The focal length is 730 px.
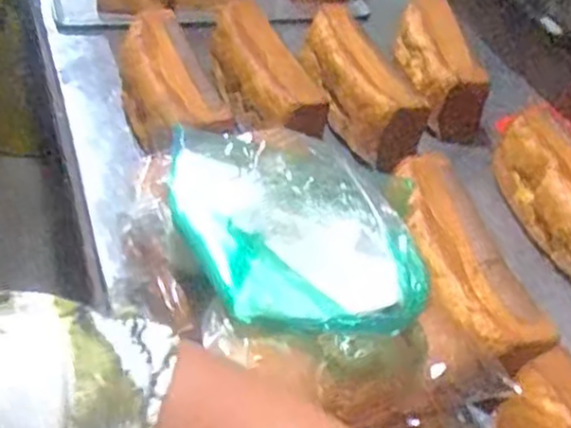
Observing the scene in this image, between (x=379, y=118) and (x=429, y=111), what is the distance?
5.6 centimetres

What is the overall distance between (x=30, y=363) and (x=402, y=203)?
0.485m

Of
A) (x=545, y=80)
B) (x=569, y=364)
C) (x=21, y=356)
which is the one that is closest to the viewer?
(x=21, y=356)

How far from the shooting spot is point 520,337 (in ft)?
1.957

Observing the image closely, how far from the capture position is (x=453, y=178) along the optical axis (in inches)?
27.19

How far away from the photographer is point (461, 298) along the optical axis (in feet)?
2.031

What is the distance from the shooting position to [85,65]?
889mm

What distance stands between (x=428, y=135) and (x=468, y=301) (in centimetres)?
27.1

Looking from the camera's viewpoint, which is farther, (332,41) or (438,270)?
(332,41)

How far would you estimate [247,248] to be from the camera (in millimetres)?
533

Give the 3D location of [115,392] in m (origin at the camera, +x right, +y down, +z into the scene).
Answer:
(-0.055, 0.057, 0.236)

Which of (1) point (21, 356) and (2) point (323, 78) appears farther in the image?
(2) point (323, 78)

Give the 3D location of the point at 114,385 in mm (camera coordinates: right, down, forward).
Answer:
(-55, 55, 237)

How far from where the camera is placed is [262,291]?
0.532 metres

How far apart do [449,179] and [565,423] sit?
0.236 m

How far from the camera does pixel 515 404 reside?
56.6 centimetres

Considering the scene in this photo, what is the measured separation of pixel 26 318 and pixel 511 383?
1.389 ft

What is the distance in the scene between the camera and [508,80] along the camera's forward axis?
3.398 feet

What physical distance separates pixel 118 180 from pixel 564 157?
0.469 metres

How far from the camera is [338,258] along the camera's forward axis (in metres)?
0.650

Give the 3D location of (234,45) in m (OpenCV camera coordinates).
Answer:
(-0.064, -0.211, 0.909)

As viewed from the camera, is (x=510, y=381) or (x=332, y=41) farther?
(x=332, y=41)

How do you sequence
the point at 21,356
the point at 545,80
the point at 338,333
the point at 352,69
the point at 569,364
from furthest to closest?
the point at 545,80 > the point at 352,69 > the point at 569,364 > the point at 338,333 > the point at 21,356
